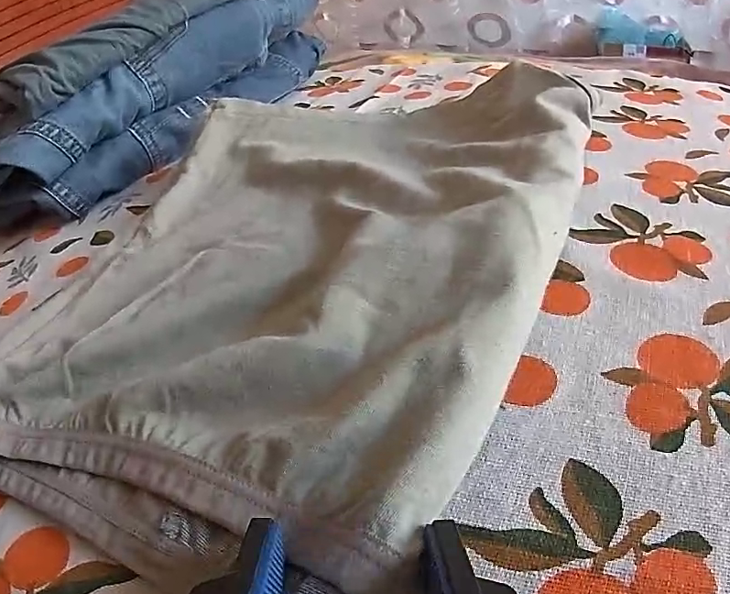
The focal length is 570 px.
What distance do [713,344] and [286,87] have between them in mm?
371

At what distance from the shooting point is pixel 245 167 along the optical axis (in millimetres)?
296

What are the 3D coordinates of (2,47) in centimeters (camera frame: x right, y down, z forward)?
(-58.4, -44.4, 73.5)

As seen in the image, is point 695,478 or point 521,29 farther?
point 521,29

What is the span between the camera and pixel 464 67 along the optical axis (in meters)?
0.433

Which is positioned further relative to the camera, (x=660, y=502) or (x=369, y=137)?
(x=369, y=137)

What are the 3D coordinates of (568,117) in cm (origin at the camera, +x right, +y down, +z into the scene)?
(9.5, -8.8, 24.9)

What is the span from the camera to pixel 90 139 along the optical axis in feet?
1.053

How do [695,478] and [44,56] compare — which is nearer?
[695,478]

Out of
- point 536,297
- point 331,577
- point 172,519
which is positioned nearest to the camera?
point 331,577

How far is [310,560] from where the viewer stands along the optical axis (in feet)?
0.376

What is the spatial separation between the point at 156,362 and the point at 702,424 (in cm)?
17.0

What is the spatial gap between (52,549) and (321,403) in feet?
0.312

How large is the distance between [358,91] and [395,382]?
0.339 meters

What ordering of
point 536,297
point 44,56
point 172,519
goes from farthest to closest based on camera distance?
point 44,56, point 536,297, point 172,519

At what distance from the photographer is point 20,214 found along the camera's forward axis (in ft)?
1.149

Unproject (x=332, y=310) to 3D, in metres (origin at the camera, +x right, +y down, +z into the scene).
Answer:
(-0.009, 0.004, 0.167)

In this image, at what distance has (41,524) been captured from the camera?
0.149 meters

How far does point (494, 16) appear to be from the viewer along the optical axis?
1910mm

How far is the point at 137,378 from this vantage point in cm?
17.1

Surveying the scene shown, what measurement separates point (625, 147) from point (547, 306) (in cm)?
15.1

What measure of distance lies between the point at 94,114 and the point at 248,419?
26.5 cm

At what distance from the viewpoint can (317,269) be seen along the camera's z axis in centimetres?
19.9
